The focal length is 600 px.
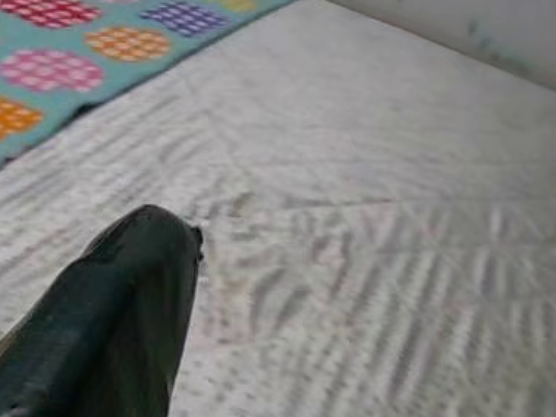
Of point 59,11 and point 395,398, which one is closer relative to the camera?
point 395,398

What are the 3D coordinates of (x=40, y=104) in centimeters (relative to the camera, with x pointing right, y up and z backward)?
(-28.2, 12.3, -75.9)

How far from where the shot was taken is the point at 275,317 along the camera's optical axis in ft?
1.831

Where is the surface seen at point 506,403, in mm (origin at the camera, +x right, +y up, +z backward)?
(210, -179, -530)

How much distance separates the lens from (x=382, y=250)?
67.4 centimetres

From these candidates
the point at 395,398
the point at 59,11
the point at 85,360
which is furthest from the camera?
the point at 59,11

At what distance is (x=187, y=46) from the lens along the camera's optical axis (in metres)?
0.983

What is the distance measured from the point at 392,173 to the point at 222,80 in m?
0.303

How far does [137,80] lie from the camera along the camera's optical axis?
2.826 ft

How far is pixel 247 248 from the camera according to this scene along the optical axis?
0.630 metres

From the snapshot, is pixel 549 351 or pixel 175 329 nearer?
pixel 175 329

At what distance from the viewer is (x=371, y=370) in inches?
20.82

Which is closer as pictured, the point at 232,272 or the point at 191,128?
the point at 232,272

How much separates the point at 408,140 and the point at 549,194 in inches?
9.03

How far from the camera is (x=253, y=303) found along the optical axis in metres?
0.569

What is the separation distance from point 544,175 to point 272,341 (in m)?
0.601

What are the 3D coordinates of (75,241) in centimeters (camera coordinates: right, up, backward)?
(-18.8, -3.2, -59.0)

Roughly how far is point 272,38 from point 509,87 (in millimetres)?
503

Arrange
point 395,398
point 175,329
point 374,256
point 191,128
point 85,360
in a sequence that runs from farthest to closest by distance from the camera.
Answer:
point 191,128 > point 374,256 > point 395,398 > point 175,329 > point 85,360

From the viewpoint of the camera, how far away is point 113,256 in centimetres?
7.8

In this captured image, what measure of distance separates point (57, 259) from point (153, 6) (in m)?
0.642

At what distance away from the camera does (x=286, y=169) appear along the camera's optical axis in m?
0.766

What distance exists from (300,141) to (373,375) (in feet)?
1.284
